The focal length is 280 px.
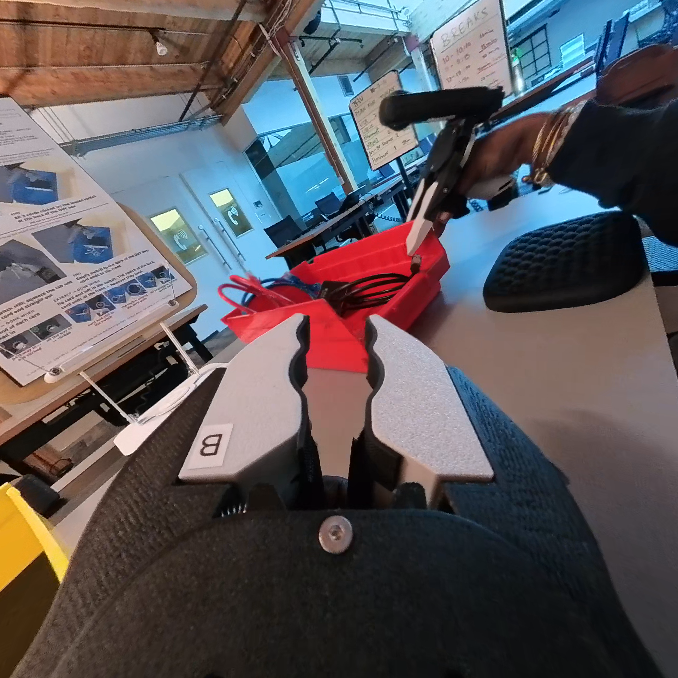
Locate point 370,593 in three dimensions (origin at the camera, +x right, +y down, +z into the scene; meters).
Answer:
(0.005, 0.038, 0.043)

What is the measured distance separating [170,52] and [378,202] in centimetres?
349.4

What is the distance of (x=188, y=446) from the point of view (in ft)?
0.226

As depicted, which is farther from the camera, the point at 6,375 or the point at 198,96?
the point at 198,96

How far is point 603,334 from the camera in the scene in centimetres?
20.9

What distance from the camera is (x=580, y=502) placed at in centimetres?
13.6

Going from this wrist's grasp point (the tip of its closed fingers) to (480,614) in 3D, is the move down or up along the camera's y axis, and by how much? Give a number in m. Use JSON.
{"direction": "down", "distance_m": 0.049}

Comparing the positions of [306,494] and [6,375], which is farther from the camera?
[6,375]

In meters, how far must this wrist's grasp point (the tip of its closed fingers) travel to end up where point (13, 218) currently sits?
0.607

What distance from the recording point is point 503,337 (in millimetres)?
259

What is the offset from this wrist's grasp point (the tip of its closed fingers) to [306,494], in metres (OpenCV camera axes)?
(-0.019, 0.104, 0.029)

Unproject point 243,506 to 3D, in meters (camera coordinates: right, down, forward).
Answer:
(-0.022, 0.038, 0.065)

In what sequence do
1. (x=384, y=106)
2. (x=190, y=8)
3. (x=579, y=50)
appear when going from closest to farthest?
(x=384, y=106)
(x=190, y=8)
(x=579, y=50)

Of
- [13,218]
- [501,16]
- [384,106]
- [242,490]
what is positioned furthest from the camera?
[501,16]

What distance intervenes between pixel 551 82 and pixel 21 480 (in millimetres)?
3109

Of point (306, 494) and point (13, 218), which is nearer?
point (306, 494)

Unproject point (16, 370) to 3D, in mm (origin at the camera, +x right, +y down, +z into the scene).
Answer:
(-449, 44, 396)

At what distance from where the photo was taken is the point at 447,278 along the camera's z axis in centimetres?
42.8

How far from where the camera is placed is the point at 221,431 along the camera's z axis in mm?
72

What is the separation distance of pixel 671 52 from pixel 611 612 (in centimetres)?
216.8

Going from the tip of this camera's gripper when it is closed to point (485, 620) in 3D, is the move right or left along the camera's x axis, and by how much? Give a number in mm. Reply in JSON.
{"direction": "right", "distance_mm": 21}

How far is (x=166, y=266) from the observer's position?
54.7 centimetres

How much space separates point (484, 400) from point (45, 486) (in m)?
0.623

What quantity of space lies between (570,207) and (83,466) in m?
0.912

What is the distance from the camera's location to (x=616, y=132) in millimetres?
252

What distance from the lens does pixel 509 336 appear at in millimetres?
256

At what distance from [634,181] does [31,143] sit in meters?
0.846
